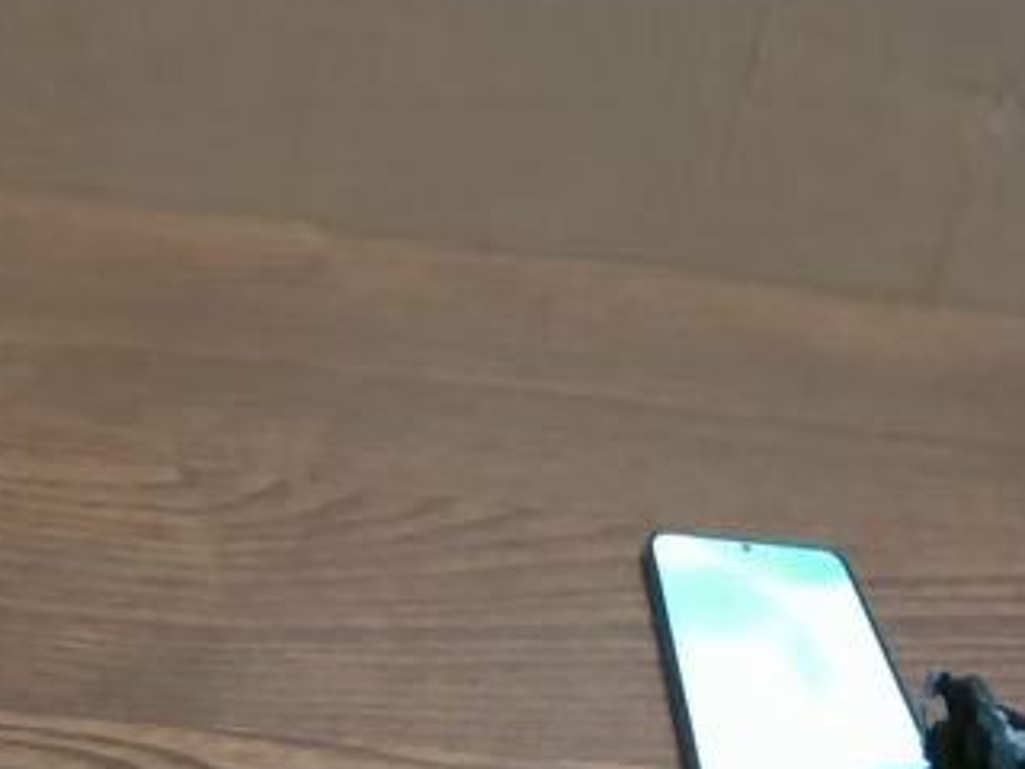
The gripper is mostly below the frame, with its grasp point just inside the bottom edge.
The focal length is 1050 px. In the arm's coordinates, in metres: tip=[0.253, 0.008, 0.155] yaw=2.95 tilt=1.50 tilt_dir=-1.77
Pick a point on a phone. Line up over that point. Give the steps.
Phone: at (792, 703)
Going straight down, the gripper lands: below the image
Gap right in the image ≈ 0.133 m
Gap up in the image ≈ 0.165 m
Image right, in the arm's axes = (cos(yaw), sin(yaw)) = (cos(2.95), sin(2.95)) = (-0.982, 0.190)
Image up, in the arm's axes = (-sin(yaw), cos(yaw)) = (-0.190, -0.982)
Move = gap right × image right + gap up × image up = 0.133 × (-0.982, 0.190) + 0.165 × (-0.190, -0.982) = (-0.162, -0.137) m
Target = tip + move = (0.253, 0.008) + (-0.162, -0.137) = (0.091, -0.129) m
Length of the move = √((-0.162)² + (-0.137)²) = 0.212 m
Lined up before the move (within 0.02 m)? 0.212 ≥ 0.02, so no
